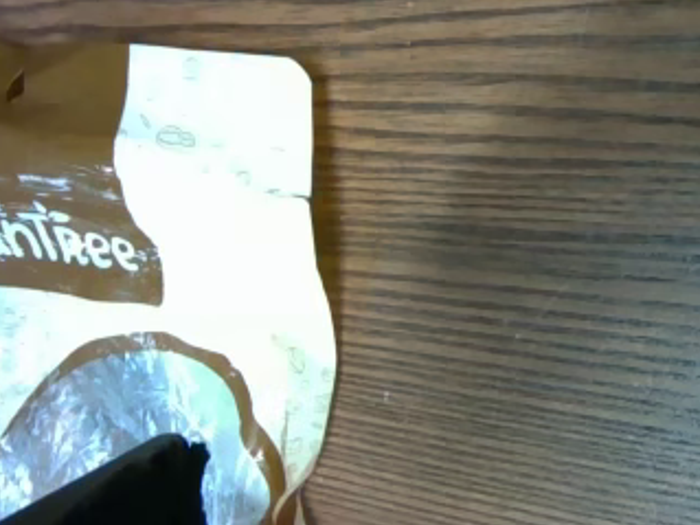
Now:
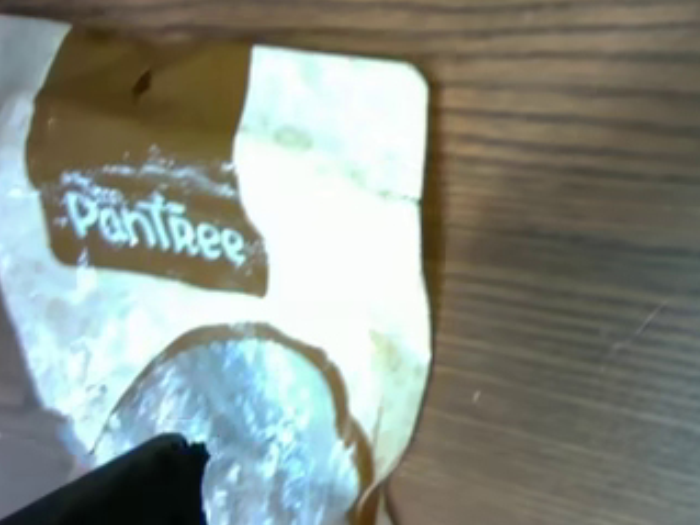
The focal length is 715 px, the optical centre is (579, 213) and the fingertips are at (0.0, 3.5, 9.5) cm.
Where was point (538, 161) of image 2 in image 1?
[428, 152]
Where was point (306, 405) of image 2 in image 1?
[211, 414]
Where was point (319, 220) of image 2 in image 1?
[209, 223]
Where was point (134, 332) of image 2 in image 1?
[24, 350]
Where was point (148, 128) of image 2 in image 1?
[22, 133]
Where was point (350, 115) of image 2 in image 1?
[233, 112]
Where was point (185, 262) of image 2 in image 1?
[74, 273]
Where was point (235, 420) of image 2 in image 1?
[137, 435]
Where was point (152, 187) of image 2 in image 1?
[31, 196]
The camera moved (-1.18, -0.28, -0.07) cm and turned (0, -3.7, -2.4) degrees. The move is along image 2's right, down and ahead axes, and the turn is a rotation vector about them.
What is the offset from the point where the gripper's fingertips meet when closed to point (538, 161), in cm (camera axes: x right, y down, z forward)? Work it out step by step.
In image 1: (428, 152)
Lens distortion: small
Without the rotation = (428, 152) rotated by (0, 3.7, 2.4) degrees = (478, 147)
Parallax in x = 478 − 538 = -60 px
Pixels from centre = 478 − 579 = -101 px
Depth = (focal length × move right − pixels from centre × move ahead) ÷ parallax = (715 × (-1.18) − (-101) × (-0.07)) ÷ (-60) = (-843.7 − 7.07) ÷ (-60) = -850.77 ÷ (-60) = 14.2 cm
Right of the camera = (x − centre x) × depth ÷ focal length = (538 − 579) × 14.2 ÷ 715 = -0.8 cm
Down from the camera = (y − centre y) × depth ÷ focal length = (161 − 213) × 14.2 ÷ 715 = -1.0 cm
Offset = (right, down, depth) − fingertips = (-0.8, -1.0, 14.2) − (0.0, 3.5, 9.5) = (-0.8, -4.5, 4.7) cm
Is that point where the fingertips would close? no
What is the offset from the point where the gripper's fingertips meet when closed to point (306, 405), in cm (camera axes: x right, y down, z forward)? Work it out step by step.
In image 1: (211, 414)
Lens distortion: small
Without the rotation = (211, 414) rotated by (0, 3.7, 2.4) degrees = (260, 394)
Parallax in x = 260 − 306 = -46 px
Pixels from centre = 260 − 579 = -319 px
Depth = (focal length × move right − pixels from centre × move ahead) ÷ parallax = (715 × (-1.18) − (-319) × (-0.07)) ÷ (-46) = (-843.7 − 22.33) ÷ (-46) = -866.03 ÷ (-46) = 18.8 cm
Right of the camera = (x − centre x) × depth ÷ focal length = (306 − 579) × 18.8 ÷ 715 = -7.2 cm
Down from the camera = (y − centre y) × depth ÷ focal length = (405 − 213) × 18.8 ÷ 715 = 5.0 cm
Offset = (right, down, depth) − fingertips = (-7.2, 5.0, 18.8) − (0.0, 3.5, 9.5) = (-7.2, 1.5, 9.3) cm
Is that point where the fingertips would close? no
